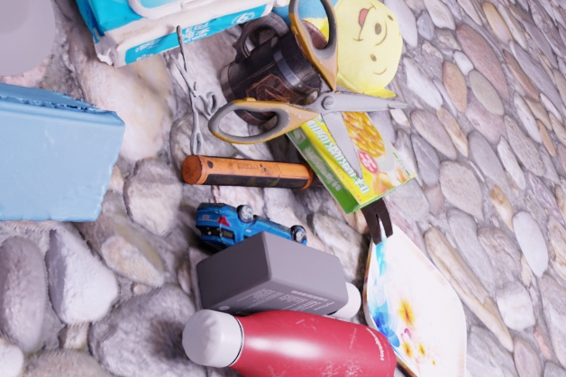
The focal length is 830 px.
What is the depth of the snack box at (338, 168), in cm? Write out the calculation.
Edges: (317, 116), (378, 199)
Physical size across the view ≈ 12.0 cm
Apparent size = √((378 - 317)² + (199 - 116)²) = 103 px
Distance from the camera = focal length × physical size / apparent size = 830 × 12.0 / 103 = 96.7 cm
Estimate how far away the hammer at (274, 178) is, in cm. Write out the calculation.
Edges: (186, 157), (391, 222)
Physical size across the view ≈ 23.3 cm
Apparent size = √((391 - 186)² + (222 - 157)²) = 215 px
Distance from the camera = focal length × physical size / apparent size = 830 × 23.3 / 215 = 89.9 cm
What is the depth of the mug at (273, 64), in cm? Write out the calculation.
Edges: (268, 15), (268, 128)
Physical size across the view ≈ 12.5 cm
Apparent size = 128 - 15 = 113 px
Distance from the camera = focal length × physical size / apparent size = 830 × 12.5 / 113 = 91.8 cm
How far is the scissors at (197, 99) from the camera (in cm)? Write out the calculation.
Edges: (176, 27), (203, 152)
Physical size across the view ≈ 12.7 cm
Apparent size = √((203 - 176)² + (152 - 27)²) = 128 px
Distance from the camera = focal length × physical size / apparent size = 830 × 12.7 / 128 = 82.4 cm
